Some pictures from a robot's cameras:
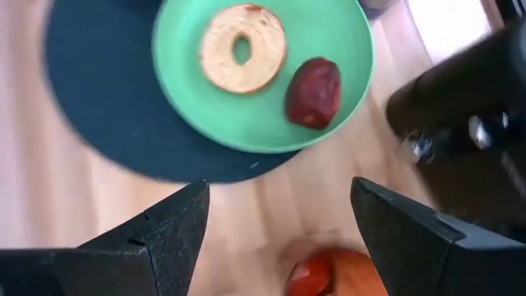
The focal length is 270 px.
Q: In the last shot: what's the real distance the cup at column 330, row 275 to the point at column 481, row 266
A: 27.5 cm
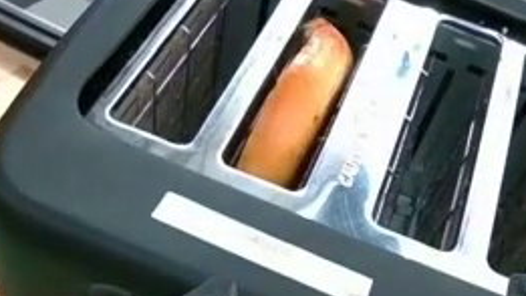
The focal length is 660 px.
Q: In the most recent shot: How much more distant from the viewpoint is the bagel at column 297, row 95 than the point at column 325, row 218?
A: 3.8 cm
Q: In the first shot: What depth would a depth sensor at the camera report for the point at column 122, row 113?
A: 31.5 cm
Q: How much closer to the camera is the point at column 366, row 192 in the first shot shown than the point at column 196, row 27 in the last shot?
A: 21.3 cm
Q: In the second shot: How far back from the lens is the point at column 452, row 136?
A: 32.2 cm
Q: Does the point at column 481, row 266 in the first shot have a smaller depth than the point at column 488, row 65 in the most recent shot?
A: yes
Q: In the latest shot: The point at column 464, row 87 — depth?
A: 31.3 cm
